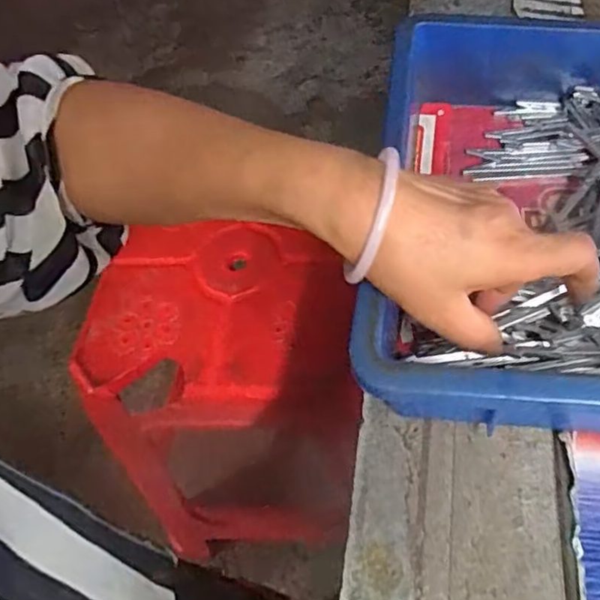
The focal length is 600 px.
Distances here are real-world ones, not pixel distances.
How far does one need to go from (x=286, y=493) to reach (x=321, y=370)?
301 millimetres

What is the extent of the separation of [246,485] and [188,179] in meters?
0.589

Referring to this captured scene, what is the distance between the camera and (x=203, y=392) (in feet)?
1.825

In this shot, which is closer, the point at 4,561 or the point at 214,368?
the point at 4,561

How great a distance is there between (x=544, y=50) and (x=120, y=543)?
1.353 feet

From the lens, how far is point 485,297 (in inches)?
12.86

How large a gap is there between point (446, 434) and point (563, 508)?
6.7 centimetres

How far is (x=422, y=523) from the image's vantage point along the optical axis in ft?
1.007

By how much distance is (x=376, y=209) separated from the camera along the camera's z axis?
251 mm

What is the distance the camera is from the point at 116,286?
0.619m

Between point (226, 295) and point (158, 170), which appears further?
point (226, 295)

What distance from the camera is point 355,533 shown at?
0.311m

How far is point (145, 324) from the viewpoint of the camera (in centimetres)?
59.7

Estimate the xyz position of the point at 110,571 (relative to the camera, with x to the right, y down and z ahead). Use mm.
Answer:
(-91, 133, 343)

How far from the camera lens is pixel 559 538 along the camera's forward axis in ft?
0.961

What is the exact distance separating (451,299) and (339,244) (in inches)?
2.30

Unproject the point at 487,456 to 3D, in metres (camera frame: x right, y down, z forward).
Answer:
(0.100, 0.081, 0.317)

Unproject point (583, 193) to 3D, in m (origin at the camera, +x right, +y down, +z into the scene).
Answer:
(0.192, -0.072, 0.374)

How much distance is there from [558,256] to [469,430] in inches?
4.35

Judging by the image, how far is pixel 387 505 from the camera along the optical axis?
314mm
